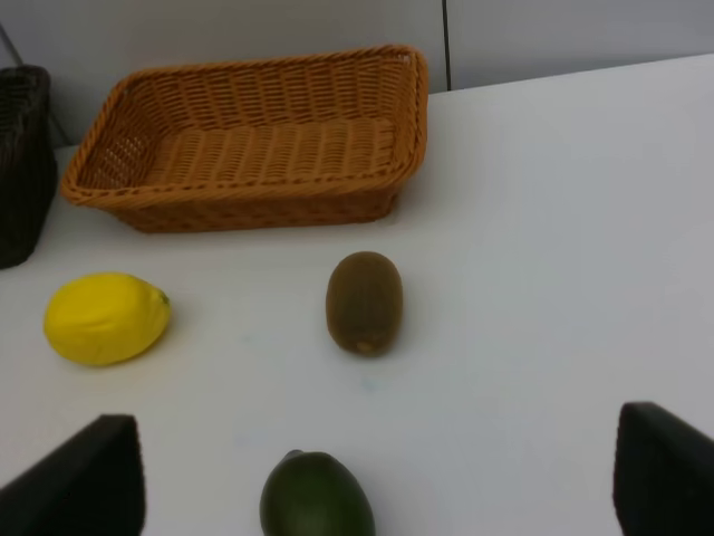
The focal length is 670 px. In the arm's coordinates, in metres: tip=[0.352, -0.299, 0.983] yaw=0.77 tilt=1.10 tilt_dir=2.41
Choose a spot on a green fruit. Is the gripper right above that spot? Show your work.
Green fruit: pixel (318, 500)
Where the gripper would land: below the picture
Gap right in the picture: about -0.055 m
Gap up in the picture: about 0.080 m
Picture right, in the arm's axes = (cos(yaw), sin(yaw)) = (cos(0.77), sin(0.77)) = (0.718, 0.696)
Picture up, in the arm's axes = (-sin(yaw), cos(yaw)) = (-0.696, 0.718)
Move = gap right * picture right + gap up * picture up = -0.055 * (0.718, 0.696) + 0.080 * (-0.696, 0.718) = (-0.095, 0.019) m
Goal = tip + move = (0.352, -0.299) + (-0.095, 0.019) = (0.257, -0.280) m
Length of the move = sqrt((-0.095)^2 + 0.019^2) = 0.097 m
Lined up (within 0.02 m)? 0.097 >= 0.02, so no
